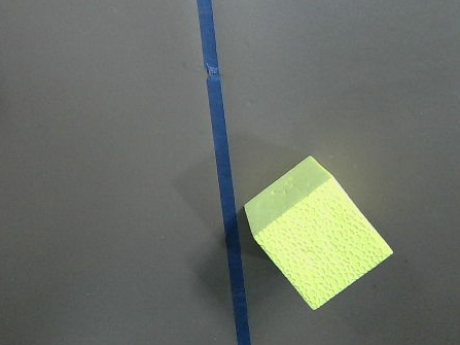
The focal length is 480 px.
[request] Looking at the picture, what's the actual width of the yellow cube @ column 308, row 225?
[reply] 80 millimeters.
[request] At what distance from the camera does the yellow cube @ column 308, row 225 appear?
[reply] 281 millimeters.
